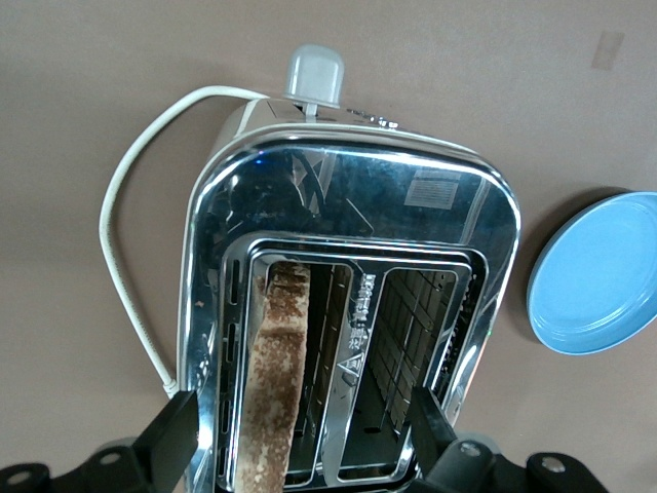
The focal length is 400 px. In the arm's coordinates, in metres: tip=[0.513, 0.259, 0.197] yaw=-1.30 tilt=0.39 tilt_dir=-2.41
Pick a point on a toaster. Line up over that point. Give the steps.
Toaster: pixel (402, 223)
Where the gripper would land: (275, 225)
Error right in the image ≈ 0.047 m
Error up in the image ≈ 0.065 m
Image right, in the arm's axes = (cos(yaw), sin(yaw)) = (cos(-1.30), sin(-1.30)) = (0.267, -0.964)
Image up, in the arm's axes = (-sin(yaw), cos(yaw)) = (0.964, 0.267)
Move = error right * image right + error up * image up = 0.047 * (0.267, -0.964) + 0.065 * (0.964, 0.267) = (0.075, -0.028) m
Target = tip + move = (0.513, 0.259) + (0.075, -0.028) = (0.588, 0.231) m
Distance to move = sqrt(0.075^2 + (-0.028)^2) = 0.080 m
Lined up to begin with (within 0.02 m)? 0.080 >= 0.02, so no
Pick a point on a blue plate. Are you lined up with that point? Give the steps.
Blue plate: pixel (591, 297)
Where the gripper would land: (275, 225)
Error right in the image ≈ 0.352 m
Error up in the image ≈ -0.122 m
Image right, in the arm's axes = (cos(yaw), sin(yaw)) = (cos(-1.30), sin(-1.30)) = (0.267, -0.964)
Image up, in the arm's axes = (-sin(yaw), cos(yaw)) = (0.964, 0.267)
Move = error right * image right + error up * image up = 0.352 * (0.267, -0.964) + (-0.122) * (0.964, 0.267) = (-0.024, -0.372) m
Target = tip + move = (0.513, 0.259) + (-0.024, -0.372) = (0.489, -0.113) m
Distance to move = sqrt((-0.024)^2 + (-0.372)^2) = 0.373 m
Lined up (within 0.02 m)? 0.373 >= 0.02, so no
